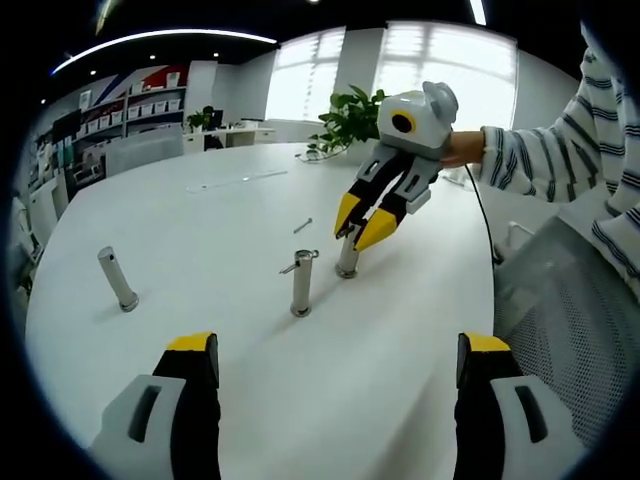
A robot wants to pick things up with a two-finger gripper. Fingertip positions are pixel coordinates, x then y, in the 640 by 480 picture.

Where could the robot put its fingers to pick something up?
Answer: [[280, 278], [322, 289]]

